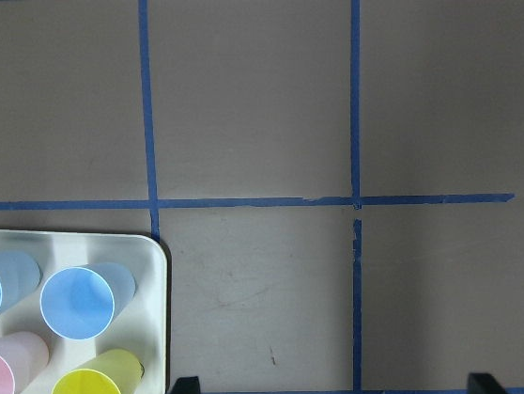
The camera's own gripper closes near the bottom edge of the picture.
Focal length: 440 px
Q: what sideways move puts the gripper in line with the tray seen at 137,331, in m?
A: left by 0.211 m
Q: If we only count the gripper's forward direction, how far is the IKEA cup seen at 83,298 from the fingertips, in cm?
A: 33.6 cm
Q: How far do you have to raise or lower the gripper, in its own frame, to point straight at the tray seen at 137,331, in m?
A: down by 0.111 m
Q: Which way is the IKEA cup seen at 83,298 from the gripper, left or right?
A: left
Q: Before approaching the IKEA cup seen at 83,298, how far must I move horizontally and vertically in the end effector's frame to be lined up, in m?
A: left by 0.263 m, then down by 0.063 m
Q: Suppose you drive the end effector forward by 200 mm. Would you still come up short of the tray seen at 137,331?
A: yes
